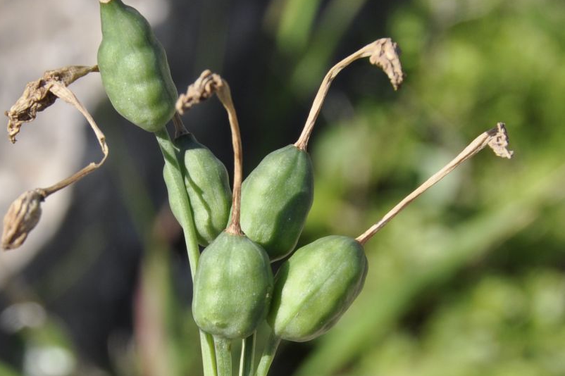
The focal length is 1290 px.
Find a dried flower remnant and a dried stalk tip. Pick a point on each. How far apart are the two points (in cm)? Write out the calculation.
Dried flower remnant: at (28, 113), depth: about 14.8 cm
Dried stalk tip: at (41, 95), depth: about 14.7 cm
Gap across the image: about 0.2 cm
Depth gap = 14.8 - 14.7 = 0.1 cm
Straight-line distance = sqrt(gap across the image^2 + depth gap^2) = sqrt(0.2^2 + 0.1^2) = 0.2 cm
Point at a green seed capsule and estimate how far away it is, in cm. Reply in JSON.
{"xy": [134, 67], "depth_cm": 13.9}
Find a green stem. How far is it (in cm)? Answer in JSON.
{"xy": [192, 259], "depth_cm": 14.7}
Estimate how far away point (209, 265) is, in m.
0.137
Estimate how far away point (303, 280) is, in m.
0.141
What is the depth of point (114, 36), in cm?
13.9
